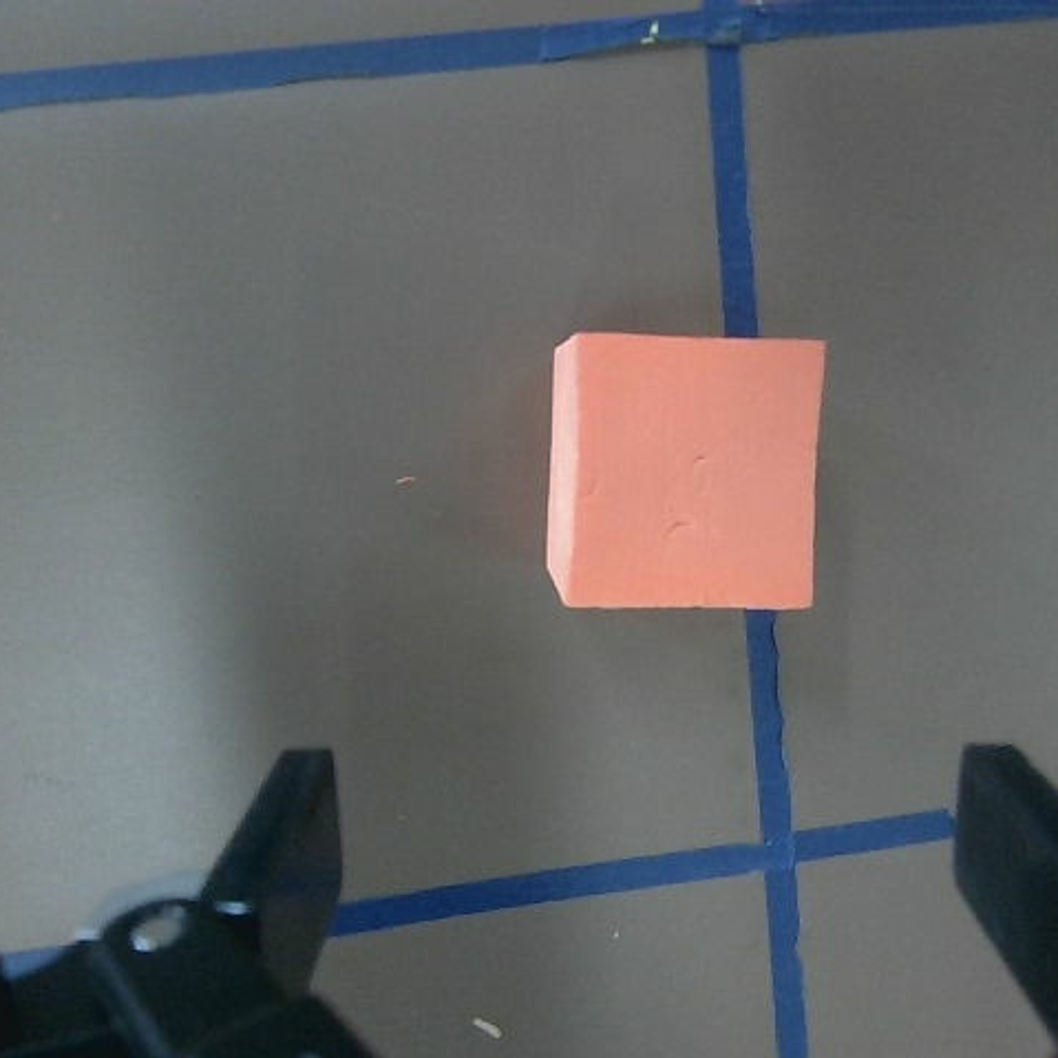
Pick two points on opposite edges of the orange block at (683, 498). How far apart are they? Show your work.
True size ≈ 6.1 cm
Edge pixels: (680, 605), (690, 338)
Size in the image = √((690 − 680)² + (605 − 338)²) = 267 px
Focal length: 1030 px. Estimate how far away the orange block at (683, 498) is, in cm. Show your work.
Distance from the camera = focal length × true size ÷ size in the image = 1030 × 6.1 ÷ 267 = 23.5 cm
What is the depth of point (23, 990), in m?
0.10
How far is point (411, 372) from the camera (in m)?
0.29
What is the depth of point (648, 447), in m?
0.23
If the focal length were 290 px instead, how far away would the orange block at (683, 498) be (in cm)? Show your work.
Distance from the camera = focal length × true size ÷ size in the image = 290 × 6.1 ÷ 267 = 6.6 cm
